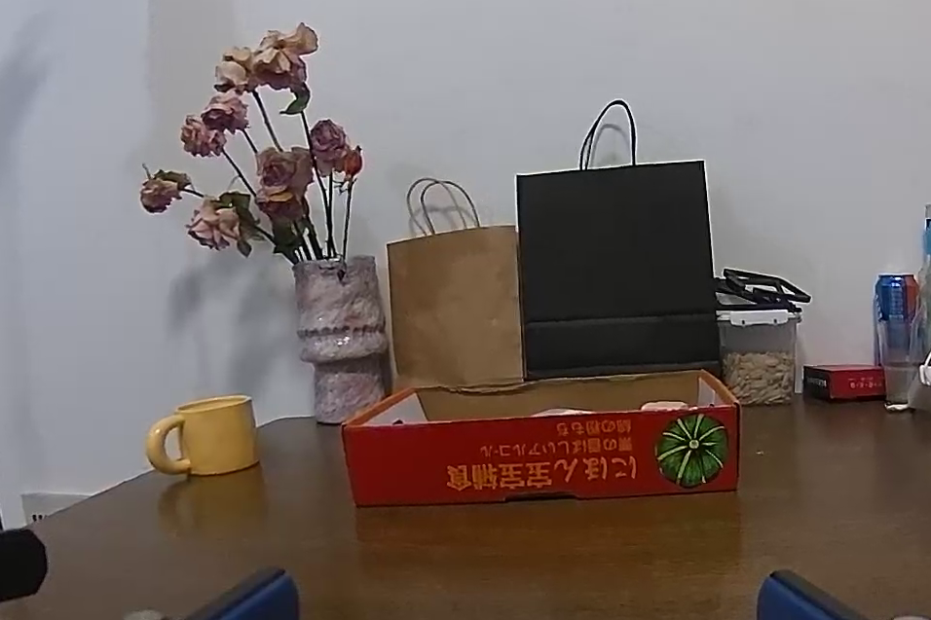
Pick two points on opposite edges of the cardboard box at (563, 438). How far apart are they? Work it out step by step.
True size ≈ 32.4 cm
Endpoints: (345, 451), (739, 429)
Apparent size = √((739 - 345)² + (451 - 429)²) = 395 px
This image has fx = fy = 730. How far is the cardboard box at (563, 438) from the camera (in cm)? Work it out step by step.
Depth = focal length × true size / apparent size = 730 × 32.4 / 395 = 59.9 cm
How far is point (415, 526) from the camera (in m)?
0.550
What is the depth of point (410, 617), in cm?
39.5
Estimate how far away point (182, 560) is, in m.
0.501
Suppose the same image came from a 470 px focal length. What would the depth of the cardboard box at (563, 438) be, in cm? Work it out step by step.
Depth = focal length × true size / apparent size = 470 × 32.4 / 395 = 38.6 cm
